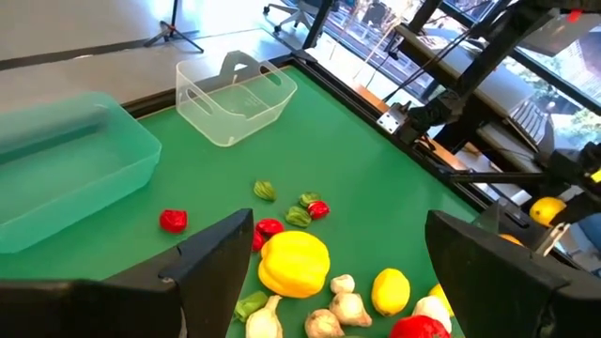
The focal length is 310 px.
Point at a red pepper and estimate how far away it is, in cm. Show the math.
Location: (269, 226)
Edges: (259, 231), (280, 221)
Size in pixels = √((280 − 259)² + (231 − 221)²) = 23 px
Real size ≈ 3.3 cm
Depth = focal length × real size / size in pixels = 310 × 3.3 / 23 = 44.5 cm
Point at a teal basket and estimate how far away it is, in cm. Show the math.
Location: (80, 153)
Edges: (57, 102), (84, 217)
Size in pixels = √((84 − 57)² + (217 − 102)²) = 118 px
Real size ≈ 14.2 cm
Depth = focal length × real size / size in pixels = 310 × 14.2 / 118 = 37.3 cm
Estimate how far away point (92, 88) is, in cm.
161.4
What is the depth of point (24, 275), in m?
0.294
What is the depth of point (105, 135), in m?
0.422
